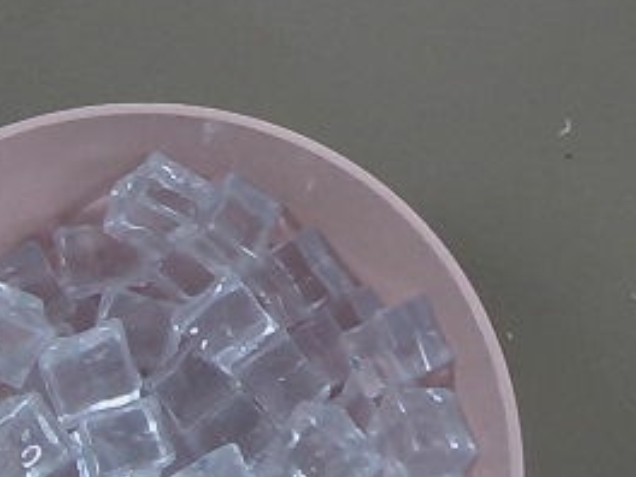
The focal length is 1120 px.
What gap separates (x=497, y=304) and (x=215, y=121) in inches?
5.16

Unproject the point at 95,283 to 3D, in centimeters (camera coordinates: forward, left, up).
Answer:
(34.5, 6.6, -1.3)

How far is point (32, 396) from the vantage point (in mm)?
329

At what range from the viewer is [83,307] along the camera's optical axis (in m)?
0.346

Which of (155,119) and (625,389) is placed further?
(625,389)

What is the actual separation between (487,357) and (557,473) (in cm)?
9.3

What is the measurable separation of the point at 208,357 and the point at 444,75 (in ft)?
0.502

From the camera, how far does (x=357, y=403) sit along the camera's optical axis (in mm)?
336

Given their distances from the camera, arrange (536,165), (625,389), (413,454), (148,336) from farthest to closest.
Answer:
(536,165), (625,389), (148,336), (413,454)

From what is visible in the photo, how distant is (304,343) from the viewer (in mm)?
343

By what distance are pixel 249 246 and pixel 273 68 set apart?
0.104m

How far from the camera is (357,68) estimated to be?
1.404 ft

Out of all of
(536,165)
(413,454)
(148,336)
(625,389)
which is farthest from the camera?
(536,165)

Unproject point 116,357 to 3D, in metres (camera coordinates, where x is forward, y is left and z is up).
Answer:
(0.336, 0.057, -0.034)

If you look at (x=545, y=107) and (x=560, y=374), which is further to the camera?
(x=545, y=107)

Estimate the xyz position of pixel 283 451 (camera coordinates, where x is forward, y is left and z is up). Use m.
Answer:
(0.333, 0.010, -0.062)

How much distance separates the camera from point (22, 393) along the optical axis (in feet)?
1.099

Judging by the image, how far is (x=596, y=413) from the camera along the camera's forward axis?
39.0cm

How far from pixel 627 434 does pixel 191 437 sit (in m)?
0.154

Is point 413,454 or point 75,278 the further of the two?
point 75,278

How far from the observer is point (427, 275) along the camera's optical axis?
1.052 ft

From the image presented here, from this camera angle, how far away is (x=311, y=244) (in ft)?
1.130
